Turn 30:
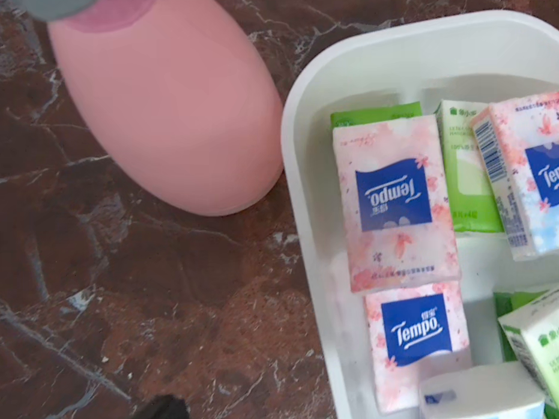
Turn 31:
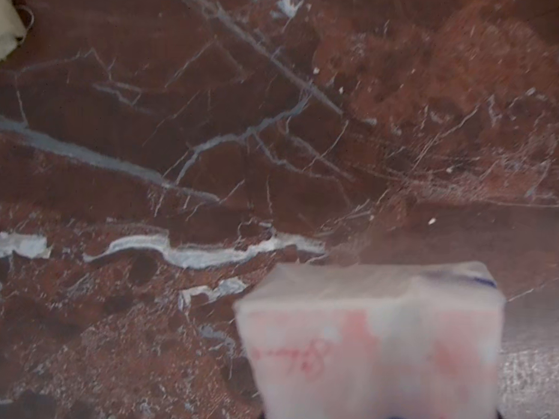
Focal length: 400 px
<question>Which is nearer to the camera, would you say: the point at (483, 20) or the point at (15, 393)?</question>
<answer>The point at (483, 20).</answer>
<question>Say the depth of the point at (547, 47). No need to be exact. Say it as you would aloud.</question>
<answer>Seventeen centimetres.</answer>
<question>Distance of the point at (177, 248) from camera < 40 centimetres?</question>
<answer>Yes.</answer>
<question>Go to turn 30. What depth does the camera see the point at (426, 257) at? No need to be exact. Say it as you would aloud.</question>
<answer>Eighteen centimetres.</answer>
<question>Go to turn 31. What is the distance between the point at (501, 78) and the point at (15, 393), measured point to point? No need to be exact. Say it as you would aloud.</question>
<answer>Thirty centimetres.</answer>
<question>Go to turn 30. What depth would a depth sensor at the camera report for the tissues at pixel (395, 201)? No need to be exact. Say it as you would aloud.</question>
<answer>Eighteen centimetres.</answer>
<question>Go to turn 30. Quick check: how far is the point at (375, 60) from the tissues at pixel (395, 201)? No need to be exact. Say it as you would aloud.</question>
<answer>Eight centimetres.</answer>
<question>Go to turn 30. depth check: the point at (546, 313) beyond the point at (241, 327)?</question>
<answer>No.</answer>
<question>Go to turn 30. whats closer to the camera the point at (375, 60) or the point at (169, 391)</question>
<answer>The point at (375, 60).</answer>
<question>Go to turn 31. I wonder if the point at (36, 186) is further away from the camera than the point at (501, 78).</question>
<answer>Yes.</answer>
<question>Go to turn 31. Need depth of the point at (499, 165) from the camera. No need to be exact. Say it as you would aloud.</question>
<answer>Eighteen centimetres.</answer>
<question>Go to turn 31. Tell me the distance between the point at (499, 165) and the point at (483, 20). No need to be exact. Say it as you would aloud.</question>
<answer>Seven centimetres.</answer>
